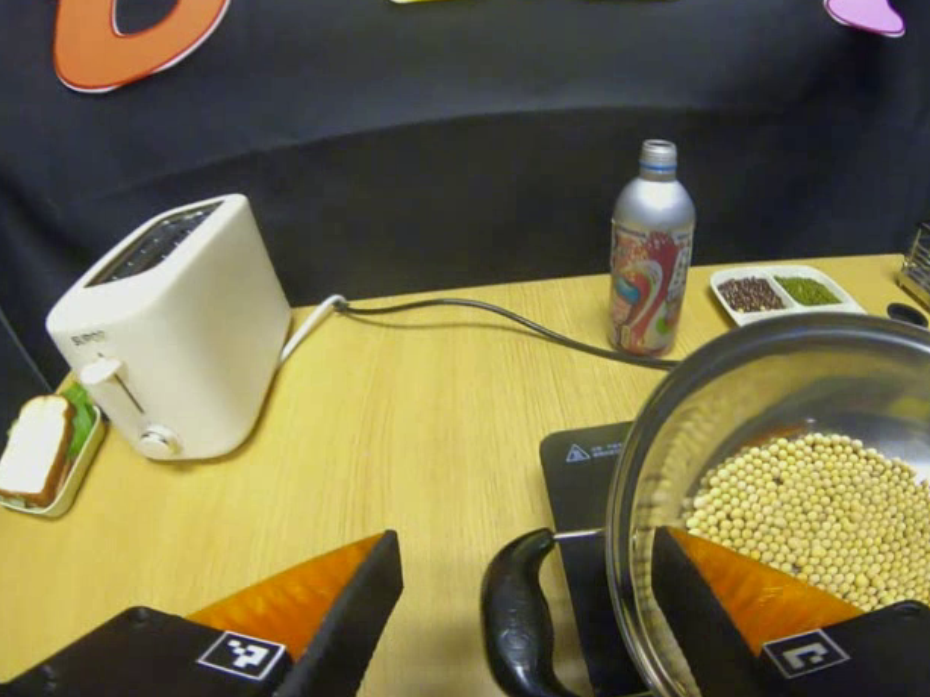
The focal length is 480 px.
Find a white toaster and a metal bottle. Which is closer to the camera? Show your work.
White toaster: at (177, 323), depth ≈ 22.4 cm
Metal bottle: at (650, 250), depth ≈ 30.8 cm
Comparison: 22.4 < 30.8
Closer to the camera: white toaster
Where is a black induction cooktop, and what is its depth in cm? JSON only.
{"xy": [583, 471], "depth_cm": 23.8}
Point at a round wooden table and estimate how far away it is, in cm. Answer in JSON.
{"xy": [391, 423], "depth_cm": 31.1}
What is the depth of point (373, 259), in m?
0.55
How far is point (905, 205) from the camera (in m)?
0.61
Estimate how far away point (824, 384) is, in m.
0.22
